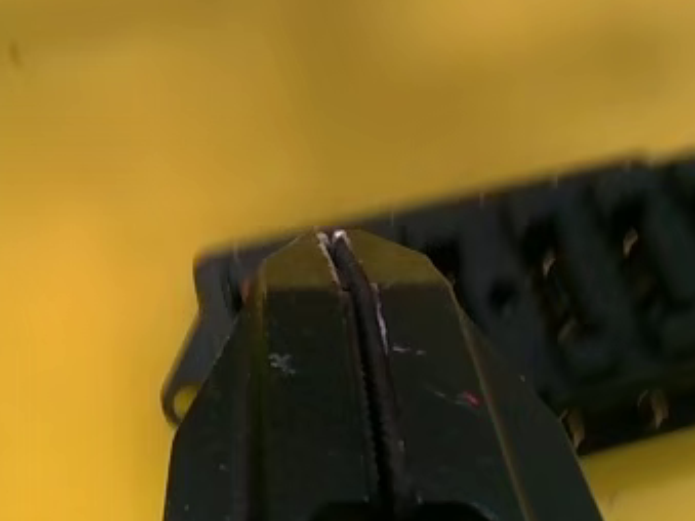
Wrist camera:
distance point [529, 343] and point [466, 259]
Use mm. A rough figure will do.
16 millimeters
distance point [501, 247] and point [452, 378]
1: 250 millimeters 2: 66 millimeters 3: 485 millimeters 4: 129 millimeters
2: 66 millimeters
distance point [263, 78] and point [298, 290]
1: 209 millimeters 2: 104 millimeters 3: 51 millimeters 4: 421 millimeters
2: 104 millimeters
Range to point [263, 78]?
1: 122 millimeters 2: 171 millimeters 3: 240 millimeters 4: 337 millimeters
2: 171 millimeters
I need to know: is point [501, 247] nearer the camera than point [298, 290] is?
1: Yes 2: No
2: No
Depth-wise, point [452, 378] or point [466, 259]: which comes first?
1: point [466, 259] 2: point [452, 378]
2: point [452, 378]
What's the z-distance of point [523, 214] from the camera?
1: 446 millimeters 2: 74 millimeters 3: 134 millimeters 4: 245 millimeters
3: 134 millimeters
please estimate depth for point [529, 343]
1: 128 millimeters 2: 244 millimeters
1: 128 millimeters
